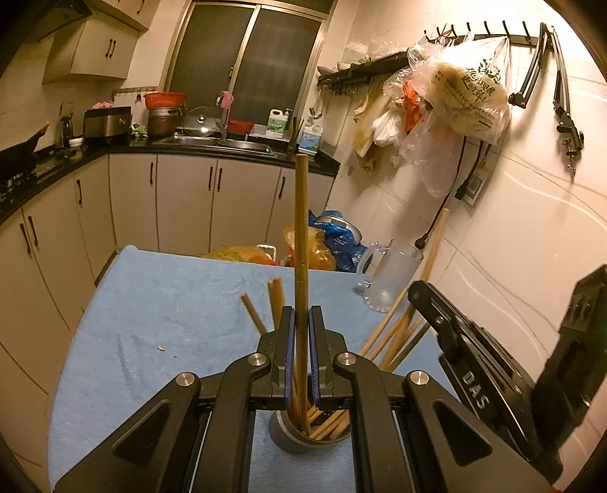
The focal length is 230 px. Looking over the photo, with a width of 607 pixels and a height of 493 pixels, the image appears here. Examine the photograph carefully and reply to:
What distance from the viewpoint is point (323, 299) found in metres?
0.474

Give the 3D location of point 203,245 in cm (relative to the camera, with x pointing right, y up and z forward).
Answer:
(-64.1, 4.6, 143.1)

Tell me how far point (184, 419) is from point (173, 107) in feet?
5.644

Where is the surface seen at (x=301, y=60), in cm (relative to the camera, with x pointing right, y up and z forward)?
(-0.1, 152.6, 137.9)

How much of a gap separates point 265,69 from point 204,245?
1.416m

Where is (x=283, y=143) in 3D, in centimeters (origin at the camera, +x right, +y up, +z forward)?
(-14.0, 83.3, 163.9)

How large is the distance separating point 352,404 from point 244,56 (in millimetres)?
2014

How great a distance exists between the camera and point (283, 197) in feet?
4.476

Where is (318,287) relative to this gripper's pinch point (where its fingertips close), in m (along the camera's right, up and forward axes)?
(0.037, -0.040, 0.372)

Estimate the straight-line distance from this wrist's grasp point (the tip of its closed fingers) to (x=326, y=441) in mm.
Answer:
141

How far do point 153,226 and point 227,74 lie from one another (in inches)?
49.29

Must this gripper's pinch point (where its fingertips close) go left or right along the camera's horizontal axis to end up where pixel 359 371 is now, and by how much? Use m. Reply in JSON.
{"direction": "right", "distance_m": 0.020}

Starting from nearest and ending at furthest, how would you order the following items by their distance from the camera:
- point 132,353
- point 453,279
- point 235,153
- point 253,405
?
point 253,405
point 132,353
point 453,279
point 235,153

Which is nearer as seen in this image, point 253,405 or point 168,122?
point 253,405

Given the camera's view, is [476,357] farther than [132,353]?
No

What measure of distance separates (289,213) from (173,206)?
28.48 inches

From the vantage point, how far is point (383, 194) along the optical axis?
89.8 cm

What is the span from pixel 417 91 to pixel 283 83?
1451 mm

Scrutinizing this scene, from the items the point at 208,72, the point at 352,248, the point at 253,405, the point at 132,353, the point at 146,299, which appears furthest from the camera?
the point at 208,72

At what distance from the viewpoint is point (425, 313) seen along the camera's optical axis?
0.138m

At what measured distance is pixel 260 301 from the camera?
421 millimetres

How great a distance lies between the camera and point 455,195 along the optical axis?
52.8 centimetres

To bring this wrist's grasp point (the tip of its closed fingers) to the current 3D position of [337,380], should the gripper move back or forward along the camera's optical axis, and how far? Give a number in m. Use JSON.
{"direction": "back", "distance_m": 0.059}

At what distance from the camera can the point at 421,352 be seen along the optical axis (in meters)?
0.402

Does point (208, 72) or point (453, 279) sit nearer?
point (453, 279)

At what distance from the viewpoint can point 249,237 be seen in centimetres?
147.2

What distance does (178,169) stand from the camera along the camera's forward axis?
3.661 feet
